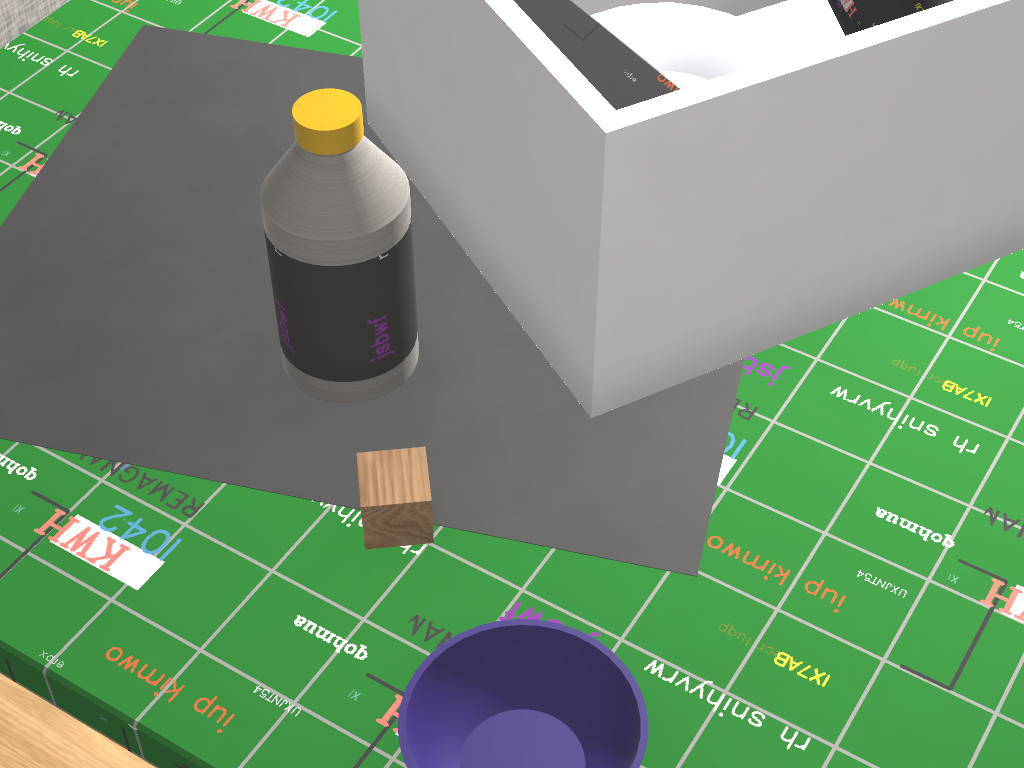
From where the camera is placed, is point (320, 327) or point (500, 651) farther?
point (320, 327)

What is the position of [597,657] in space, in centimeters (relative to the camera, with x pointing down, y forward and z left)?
(10.9, 66.4, -3.4)

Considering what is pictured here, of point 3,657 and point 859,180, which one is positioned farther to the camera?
point 859,180

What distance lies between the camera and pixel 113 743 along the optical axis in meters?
1.396

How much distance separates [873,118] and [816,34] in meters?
0.280

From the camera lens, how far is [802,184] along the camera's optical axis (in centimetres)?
75.4

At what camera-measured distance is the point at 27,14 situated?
1240mm

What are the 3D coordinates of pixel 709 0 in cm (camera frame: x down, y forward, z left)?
(-23.1, 100.4, -11.9)

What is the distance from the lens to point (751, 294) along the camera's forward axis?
0.791 m

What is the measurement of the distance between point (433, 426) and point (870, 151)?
240 mm

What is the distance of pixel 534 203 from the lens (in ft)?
2.516

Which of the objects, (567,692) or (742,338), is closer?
(567,692)

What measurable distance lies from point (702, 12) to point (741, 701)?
422 mm

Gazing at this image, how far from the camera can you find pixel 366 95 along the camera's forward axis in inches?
36.95

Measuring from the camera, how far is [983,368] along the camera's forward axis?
2.685 feet

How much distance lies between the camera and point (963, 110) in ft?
2.544

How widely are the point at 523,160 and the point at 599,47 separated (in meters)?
0.115

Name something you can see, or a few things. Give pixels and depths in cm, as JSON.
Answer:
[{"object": "block", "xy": [395, 498], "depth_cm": 72.2}]
